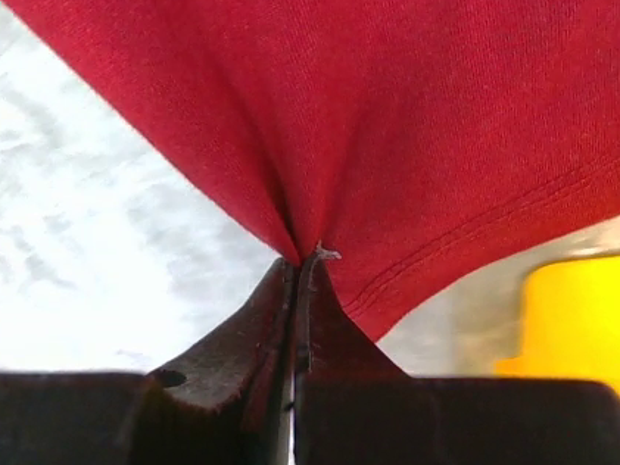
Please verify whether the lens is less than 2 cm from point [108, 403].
No.

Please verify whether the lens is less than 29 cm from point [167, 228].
Yes.

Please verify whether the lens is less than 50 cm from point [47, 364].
Yes.

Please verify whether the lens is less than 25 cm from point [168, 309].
Yes.

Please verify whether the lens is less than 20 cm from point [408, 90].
Yes.

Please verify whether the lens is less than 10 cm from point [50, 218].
No.

